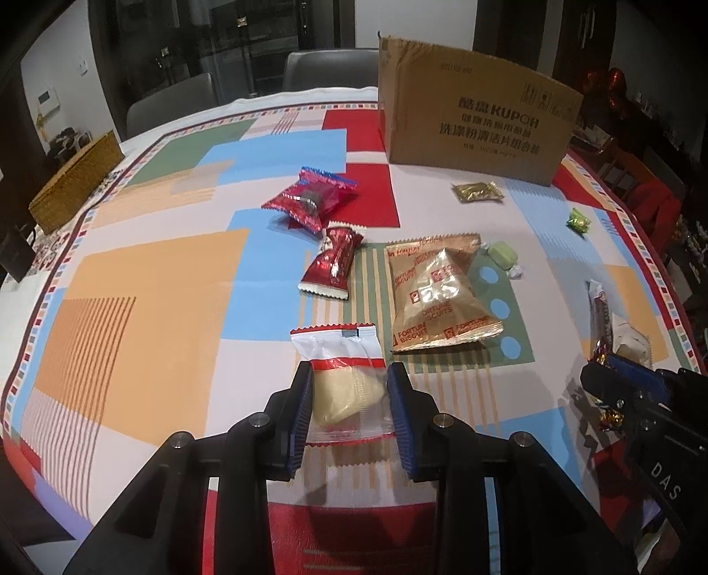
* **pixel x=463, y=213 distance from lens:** 23.9cm
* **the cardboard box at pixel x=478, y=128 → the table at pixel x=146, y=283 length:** 37.2cm
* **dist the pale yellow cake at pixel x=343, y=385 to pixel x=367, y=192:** 20.6cm
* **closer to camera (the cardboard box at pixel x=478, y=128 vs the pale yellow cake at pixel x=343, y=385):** The pale yellow cake
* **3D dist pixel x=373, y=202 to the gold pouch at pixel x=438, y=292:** 13.2cm
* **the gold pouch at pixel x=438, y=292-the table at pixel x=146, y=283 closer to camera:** The gold pouch
